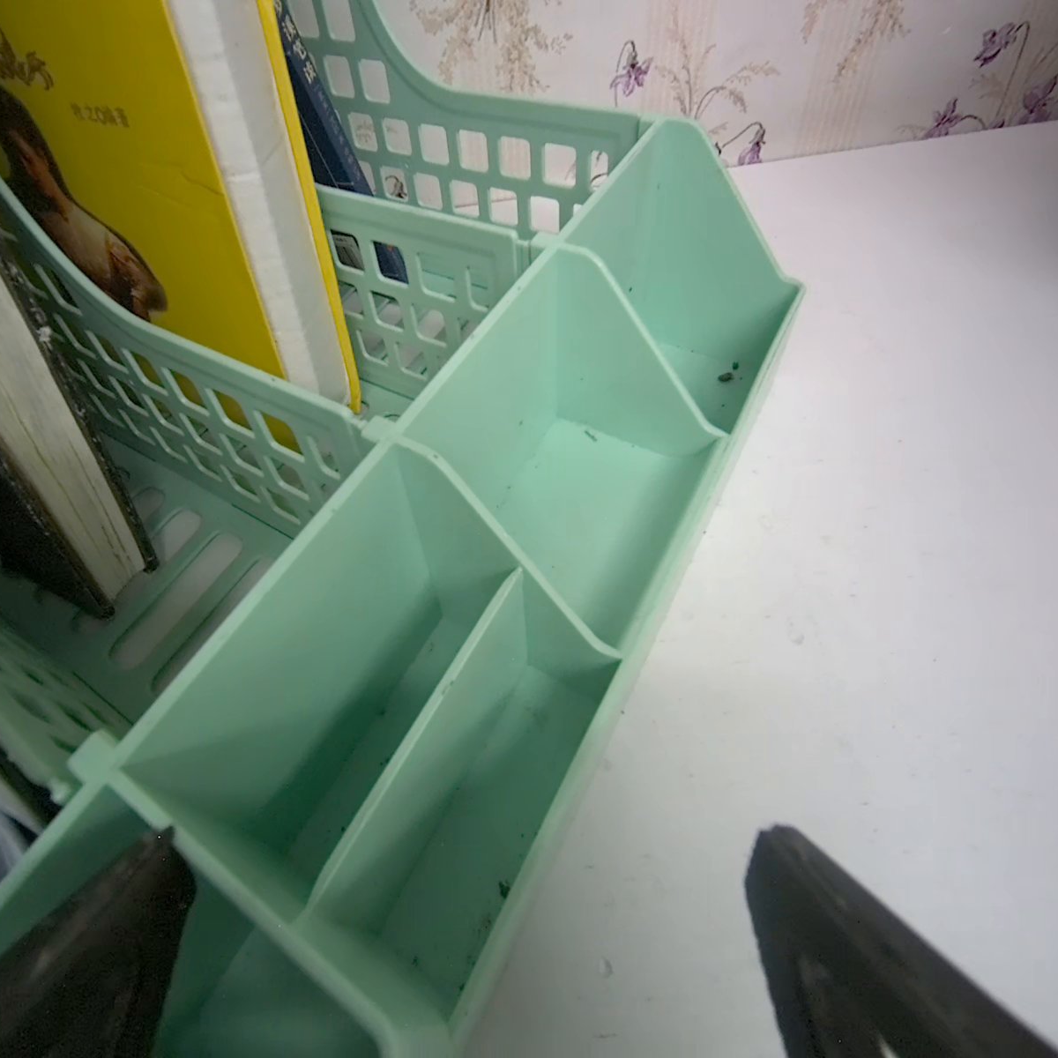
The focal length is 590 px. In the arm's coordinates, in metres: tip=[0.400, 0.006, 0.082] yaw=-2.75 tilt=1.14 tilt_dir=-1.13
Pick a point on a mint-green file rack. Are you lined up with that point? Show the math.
Mint-green file rack: at (643, 367)
Where the gripper would land if lowered vertically: (490, 894)
Error right in the picture ≈ 0.052 m
Error up in the picture ≈ 0.128 m
Picture right, in the arm's axes = (cos(yaw), sin(yaw)) = (cos(-2.75), sin(-2.75)) = (-0.924, -0.382)
Picture up, in the arm's axes = (-sin(yaw), cos(yaw)) = (0.382, -0.924)
Move = error right * picture right + error up * picture up = 0.052 * (-0.924, -0.382) + 0.128 * (0.382, -0.924) = (0.001, -0.138) m
New position = tip + move = (0.400, 0.006) + (0.001, -0.138) = (0.401, -0.132) m
Distance to move = sqrt(0.001^2 + (-0.138)^2) = 0.138 m
Lined up (within 0.02 m)? 0.138 >= 0.02, so no
